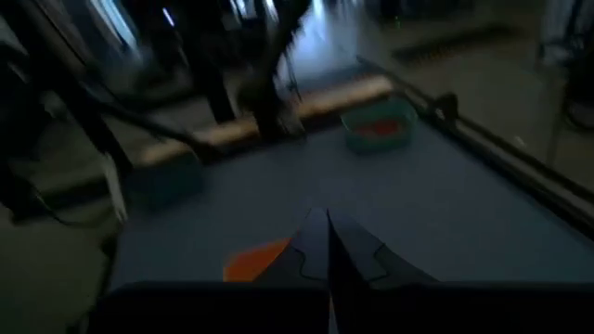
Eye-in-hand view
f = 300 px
Input: Quick sanity check: the dull teal-green basket at (380, 125) more than 0.54 meters out from the camera?
Output: Yes.
Input: how far away is the point at (541, 224) from the camera in this shot
Output: About 0.46 meters.
Input: Tell me how far into the scene the point at (322, 214) sits, measured from the camera.
Output: About 0.10 meters.
Input: Please tell me the depth of the point at (458, 159) as seen from the camera.
Output: About 0.61 meters.
Input: Taking depth into account, what's the distance between the dull teal-green basket at (380, 125) and the point at (322, 214)?
Output: About 0.65 meters.
Input: Tell me how far into the scene the point at (530, 43) sits, measured from the camera.
Output: About 2.98 meters.
Input: Distance, the point at (530, 43) to the point at (541, 224)?
Output: About 3.45 meters.
